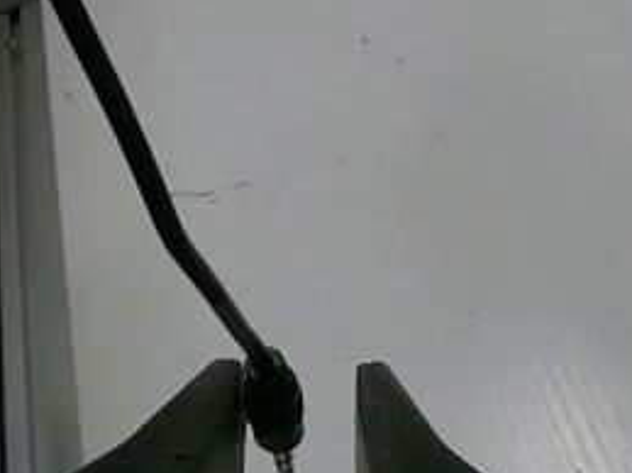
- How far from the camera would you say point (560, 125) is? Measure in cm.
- 37.4 centimeters
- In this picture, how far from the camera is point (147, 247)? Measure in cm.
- 41.2 centimeters
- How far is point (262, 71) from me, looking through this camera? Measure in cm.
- 45.7 centimeters
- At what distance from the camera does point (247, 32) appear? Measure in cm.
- 47.8 centimeters
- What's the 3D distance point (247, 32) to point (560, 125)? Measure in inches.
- 6.9 inches
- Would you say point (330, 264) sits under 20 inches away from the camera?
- yes
